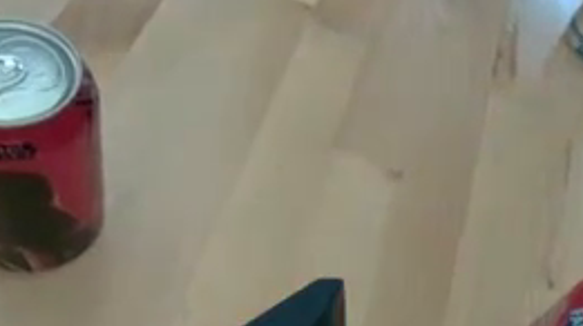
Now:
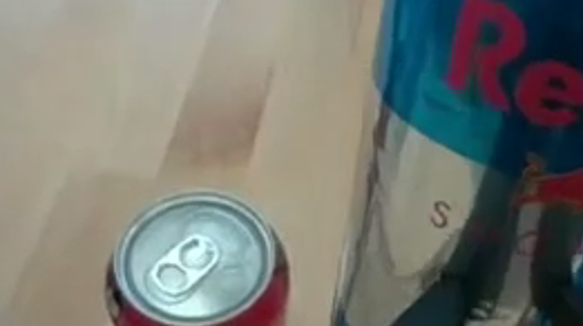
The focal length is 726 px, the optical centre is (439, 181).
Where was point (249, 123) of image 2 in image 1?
[136, 19]
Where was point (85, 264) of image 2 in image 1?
out of view
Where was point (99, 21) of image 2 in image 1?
out of view
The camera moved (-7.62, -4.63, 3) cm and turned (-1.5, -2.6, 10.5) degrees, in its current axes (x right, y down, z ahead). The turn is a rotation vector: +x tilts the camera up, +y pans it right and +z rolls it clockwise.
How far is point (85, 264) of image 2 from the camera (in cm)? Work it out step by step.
Same point in image 1: out of view, so can't triangulate
Depth by eye ≈ 37.3 cm
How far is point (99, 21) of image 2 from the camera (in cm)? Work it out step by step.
Same point in image 1: out of view, so can't triangulate
Depth by eye ≈ 46.6 cm
